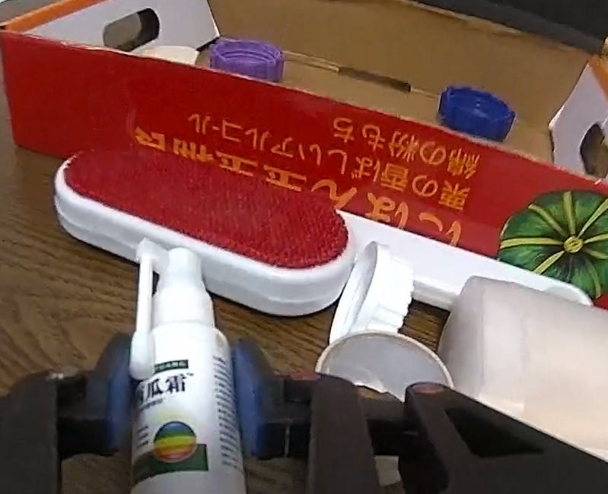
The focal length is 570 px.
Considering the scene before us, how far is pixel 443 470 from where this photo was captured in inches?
2.80

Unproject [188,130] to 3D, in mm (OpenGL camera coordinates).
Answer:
(-51, 52, -246)

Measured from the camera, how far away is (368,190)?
233 millimetres

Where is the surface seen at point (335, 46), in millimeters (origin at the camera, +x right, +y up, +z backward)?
(29, 157, -430)

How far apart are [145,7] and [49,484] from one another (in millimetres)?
368

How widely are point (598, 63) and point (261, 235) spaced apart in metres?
0.291

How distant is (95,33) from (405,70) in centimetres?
23.5

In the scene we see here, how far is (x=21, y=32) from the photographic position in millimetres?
258

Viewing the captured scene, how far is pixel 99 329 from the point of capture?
19.8cm

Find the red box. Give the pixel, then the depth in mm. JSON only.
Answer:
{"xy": [335, 155], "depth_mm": 229}

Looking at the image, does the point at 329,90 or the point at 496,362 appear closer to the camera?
the point at 496,362

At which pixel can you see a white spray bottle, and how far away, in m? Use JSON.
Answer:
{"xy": [183, 417], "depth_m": 0.115}

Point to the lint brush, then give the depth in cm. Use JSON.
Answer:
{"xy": [206, 231], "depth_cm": 21.2}

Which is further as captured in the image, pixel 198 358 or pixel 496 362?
pixel 496 362

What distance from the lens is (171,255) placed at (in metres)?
0.162

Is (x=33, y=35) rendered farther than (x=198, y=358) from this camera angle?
Yes

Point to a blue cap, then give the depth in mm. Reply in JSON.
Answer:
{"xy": [476, 109], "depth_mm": 369}

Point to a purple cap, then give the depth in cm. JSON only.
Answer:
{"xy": [246, 58], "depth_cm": 38.2}

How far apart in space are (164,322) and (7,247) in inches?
5.02

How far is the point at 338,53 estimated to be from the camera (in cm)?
43.3

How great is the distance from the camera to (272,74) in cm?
38.6

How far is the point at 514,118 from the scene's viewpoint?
372 millimetres
